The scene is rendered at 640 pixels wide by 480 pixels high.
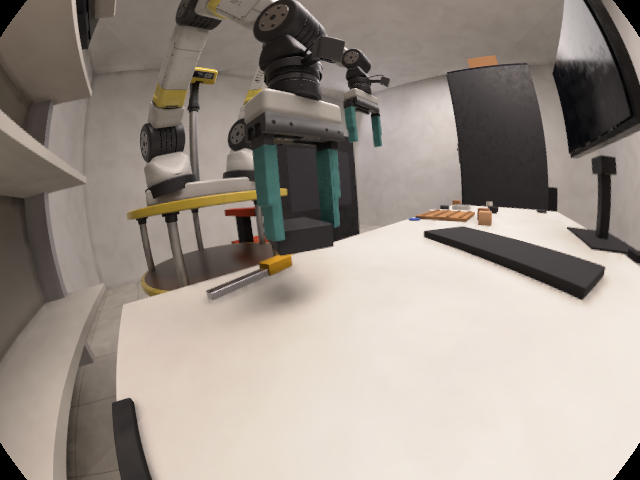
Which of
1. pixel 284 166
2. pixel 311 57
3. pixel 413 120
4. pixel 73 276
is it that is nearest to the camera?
pixel 311 57

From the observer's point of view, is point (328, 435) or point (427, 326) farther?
point (427, 326)

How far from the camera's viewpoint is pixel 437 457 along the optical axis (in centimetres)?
7.1

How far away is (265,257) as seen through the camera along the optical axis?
0.765 metres

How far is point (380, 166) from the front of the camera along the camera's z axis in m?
4.790

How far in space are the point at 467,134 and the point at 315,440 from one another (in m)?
2.333

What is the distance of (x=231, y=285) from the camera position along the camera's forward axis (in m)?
0.325

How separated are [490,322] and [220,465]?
258 mm

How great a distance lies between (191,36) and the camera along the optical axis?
0.309 metres

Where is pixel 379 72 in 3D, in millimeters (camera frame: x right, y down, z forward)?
(1117, -3144, 3381)

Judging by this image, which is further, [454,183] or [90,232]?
[454,183]

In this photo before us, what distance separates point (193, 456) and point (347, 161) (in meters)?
1.317

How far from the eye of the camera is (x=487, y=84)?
52.40 inches

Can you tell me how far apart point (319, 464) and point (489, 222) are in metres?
0.825

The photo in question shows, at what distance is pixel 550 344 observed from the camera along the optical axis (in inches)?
4.55

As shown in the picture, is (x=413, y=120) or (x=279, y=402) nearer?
(x=279, y=402)

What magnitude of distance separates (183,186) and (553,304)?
781 mm

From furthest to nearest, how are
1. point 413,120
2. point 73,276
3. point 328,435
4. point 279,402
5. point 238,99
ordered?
point 413,120, point 238,99, point 73,276, point 279,402, point 328,435

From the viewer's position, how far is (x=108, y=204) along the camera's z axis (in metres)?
2.076

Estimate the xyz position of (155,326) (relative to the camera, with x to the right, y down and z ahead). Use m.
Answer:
(-0.207, 0.109, 0.221)

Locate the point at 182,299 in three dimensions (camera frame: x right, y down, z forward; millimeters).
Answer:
(-213, 92, 301)

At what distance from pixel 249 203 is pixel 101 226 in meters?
2.379

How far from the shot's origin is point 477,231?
0.501m
